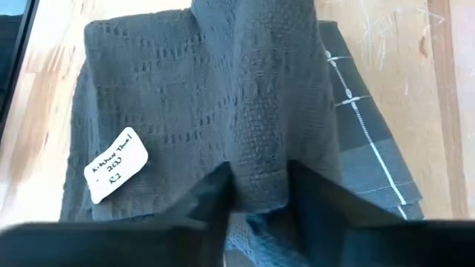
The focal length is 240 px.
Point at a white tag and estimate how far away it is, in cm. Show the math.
Location: (121, 162)
Edge pixels: (90, 190), (140, 141)
Size in pixels = √((140 - 90)² + (190 - 141)²) = 70 px
Physical size ≈ 4.7 cm
Depth = focal length · physical size / size in pixels = 240 · 4.7 / 70 = 16.1 cm
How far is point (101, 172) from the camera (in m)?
0.162
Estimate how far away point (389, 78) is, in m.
0.187
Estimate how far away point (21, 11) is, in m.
0.288
